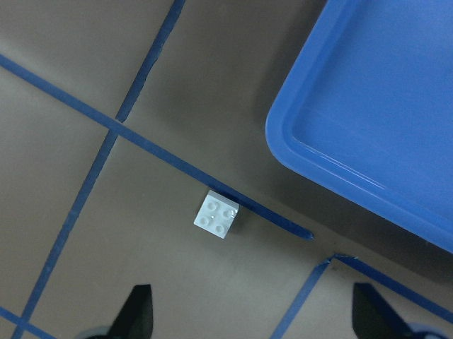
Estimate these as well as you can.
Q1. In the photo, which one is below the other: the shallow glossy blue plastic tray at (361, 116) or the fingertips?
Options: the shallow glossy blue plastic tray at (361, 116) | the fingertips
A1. the fingertips

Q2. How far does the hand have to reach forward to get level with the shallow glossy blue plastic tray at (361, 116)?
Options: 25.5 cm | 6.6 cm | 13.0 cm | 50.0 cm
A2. 13.0 cm

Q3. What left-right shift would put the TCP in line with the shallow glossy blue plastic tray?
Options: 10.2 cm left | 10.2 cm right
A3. 10.2 cm right

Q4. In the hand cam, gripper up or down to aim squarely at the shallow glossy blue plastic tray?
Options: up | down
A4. up

